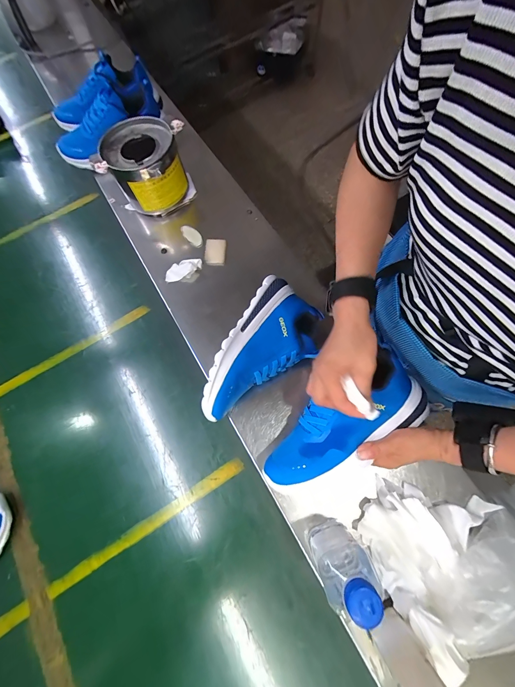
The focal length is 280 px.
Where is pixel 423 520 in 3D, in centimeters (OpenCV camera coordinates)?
(22.2, 23.7, 37.9)

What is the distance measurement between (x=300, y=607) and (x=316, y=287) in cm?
109.6

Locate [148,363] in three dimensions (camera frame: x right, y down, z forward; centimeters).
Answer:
(-20.7, 3.7, 53.7)

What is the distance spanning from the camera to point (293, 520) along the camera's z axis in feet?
1.36

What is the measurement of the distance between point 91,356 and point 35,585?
1.182ft

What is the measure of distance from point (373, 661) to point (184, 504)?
320 millimetres

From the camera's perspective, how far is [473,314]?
0.895 ft

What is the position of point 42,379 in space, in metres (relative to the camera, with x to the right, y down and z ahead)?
(-0.410, 0.068, 0.539)

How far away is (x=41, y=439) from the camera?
1.648ft

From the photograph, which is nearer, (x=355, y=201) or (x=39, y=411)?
(x=355, y=201)

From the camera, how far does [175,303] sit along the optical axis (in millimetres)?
540

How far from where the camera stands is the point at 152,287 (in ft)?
1.98

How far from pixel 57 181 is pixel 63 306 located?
36.5 cm

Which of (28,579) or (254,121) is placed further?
(254,121)

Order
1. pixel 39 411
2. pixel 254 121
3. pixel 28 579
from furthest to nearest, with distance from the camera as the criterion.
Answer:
pixel 254 121
pixel 39 411
pixel 28 579

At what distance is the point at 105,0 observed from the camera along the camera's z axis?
3.530 ft

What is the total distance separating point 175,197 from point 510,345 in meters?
0.60

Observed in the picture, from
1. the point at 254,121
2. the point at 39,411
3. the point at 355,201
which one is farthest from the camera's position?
the point at 254,121

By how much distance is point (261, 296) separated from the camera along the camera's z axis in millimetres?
447

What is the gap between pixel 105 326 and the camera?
564 mm

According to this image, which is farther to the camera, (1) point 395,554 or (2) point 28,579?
(2) point 28,579

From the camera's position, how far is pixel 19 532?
45.0 cm

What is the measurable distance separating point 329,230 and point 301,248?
15.1 cm
